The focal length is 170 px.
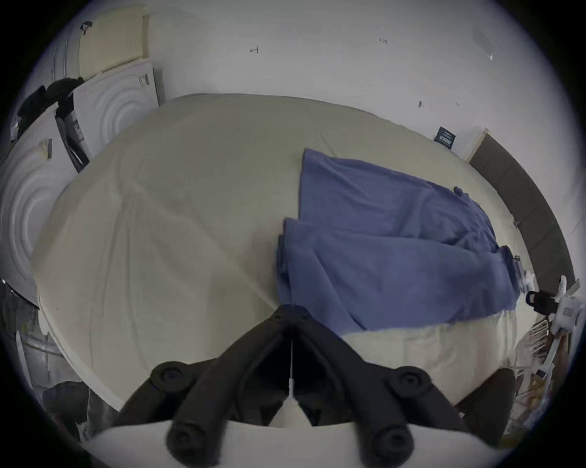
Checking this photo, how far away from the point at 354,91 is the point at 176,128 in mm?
874

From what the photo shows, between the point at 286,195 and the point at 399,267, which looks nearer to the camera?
the point at 399,267

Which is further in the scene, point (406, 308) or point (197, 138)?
point (197, 138)

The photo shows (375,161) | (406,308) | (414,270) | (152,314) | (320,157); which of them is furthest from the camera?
(375,161)

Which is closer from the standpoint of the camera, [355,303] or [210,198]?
[355,303]

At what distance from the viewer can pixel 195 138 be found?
328 mm

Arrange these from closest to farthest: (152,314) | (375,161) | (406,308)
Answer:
(152,314) → (406,308) → (375,161)

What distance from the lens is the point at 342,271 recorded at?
0.187m

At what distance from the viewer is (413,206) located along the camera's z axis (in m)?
0.264

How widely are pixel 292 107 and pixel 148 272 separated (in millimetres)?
682

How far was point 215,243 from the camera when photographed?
18.8 cm

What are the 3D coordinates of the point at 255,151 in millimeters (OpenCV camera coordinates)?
(-74, -160, 304)

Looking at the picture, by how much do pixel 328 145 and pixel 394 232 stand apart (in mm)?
250

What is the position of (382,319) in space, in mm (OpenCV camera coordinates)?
(99, 95, 161)

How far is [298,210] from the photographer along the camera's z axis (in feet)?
0.758

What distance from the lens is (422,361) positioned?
136 millimetres

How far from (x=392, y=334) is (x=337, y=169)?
10.61 inches

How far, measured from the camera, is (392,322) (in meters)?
0.160

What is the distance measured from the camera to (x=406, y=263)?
0.204 meters

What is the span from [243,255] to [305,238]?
0.074m

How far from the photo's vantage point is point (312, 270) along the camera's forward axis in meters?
0.178

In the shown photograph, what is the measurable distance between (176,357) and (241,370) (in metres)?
0.135

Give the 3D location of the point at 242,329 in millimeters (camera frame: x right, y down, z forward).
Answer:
(-48, 90, 145)
